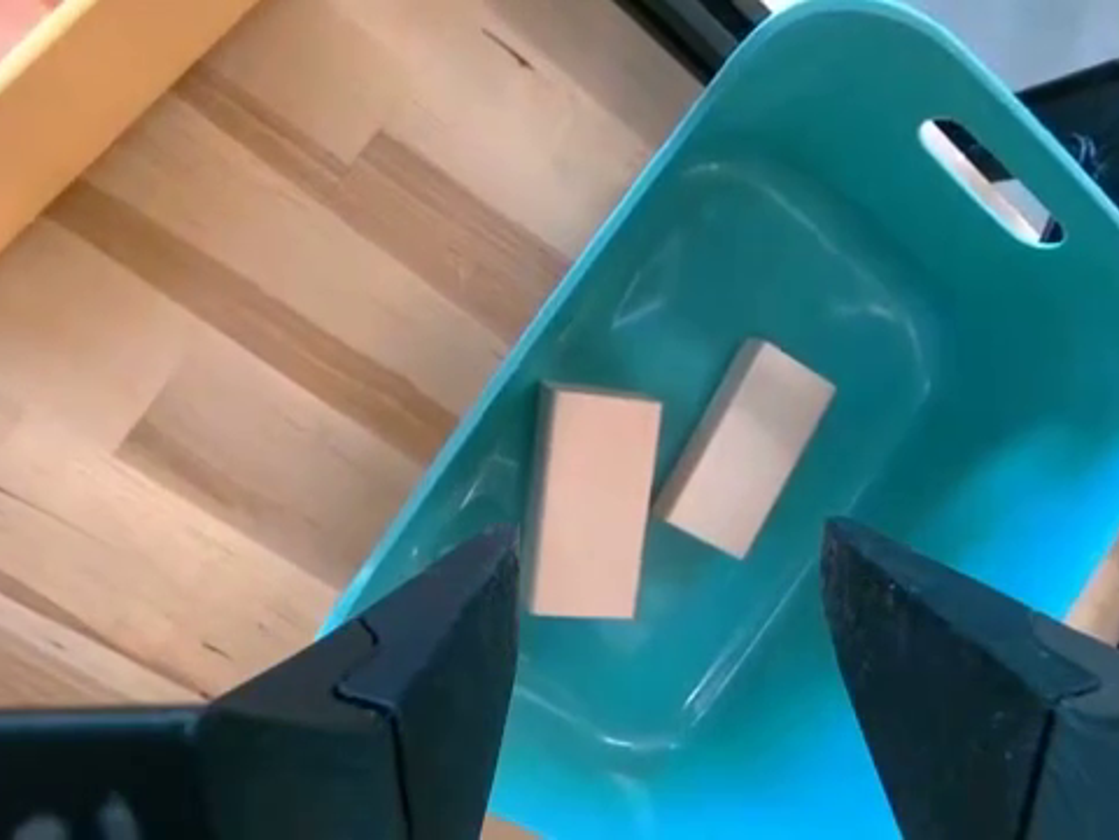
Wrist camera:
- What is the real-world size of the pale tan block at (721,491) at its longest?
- 6.0 cm
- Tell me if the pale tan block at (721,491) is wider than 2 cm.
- Yes
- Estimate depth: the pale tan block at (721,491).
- 22.5 cm
